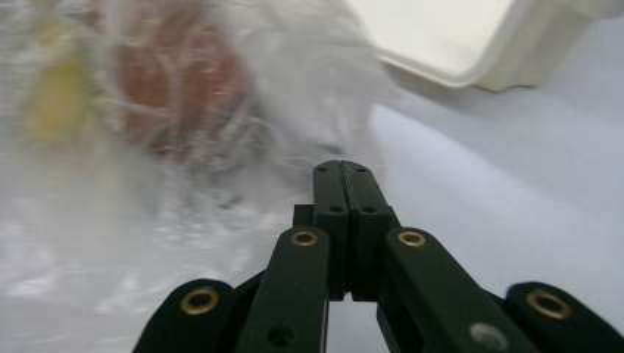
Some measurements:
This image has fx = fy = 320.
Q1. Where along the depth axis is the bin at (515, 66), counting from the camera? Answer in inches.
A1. 6 in

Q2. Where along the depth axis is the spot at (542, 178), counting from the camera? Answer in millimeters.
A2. 146 mm

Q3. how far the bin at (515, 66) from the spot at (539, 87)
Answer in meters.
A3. 0.03 m

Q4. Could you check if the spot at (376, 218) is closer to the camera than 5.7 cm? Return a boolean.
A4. false

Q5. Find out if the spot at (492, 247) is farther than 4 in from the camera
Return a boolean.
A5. true

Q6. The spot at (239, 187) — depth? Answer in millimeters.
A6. 148 mm

